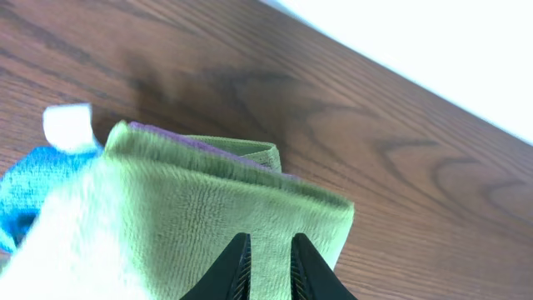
Alignment to the blue cloth located at (45, 169), two components please: lateral and vertical. Use inches. No need to be exact. -> To point right at the blue cloth located at (45, 169), I need to shift 4 in to the left and 0 in up.
Is the loosely green microfibre cloth located at (136, 227) positioned less than 1.3 in from the arm's fingertips? Reply YES or NO. -> NO
How far does the arm still need to advance before the fingertips are even with the blue cloth located at (45, 169)? Use inches. No need to be exact. -> The forward distance from the fingertips along the gripper's pointing direction to the blue cloth located at (45, 169) is 2 in.
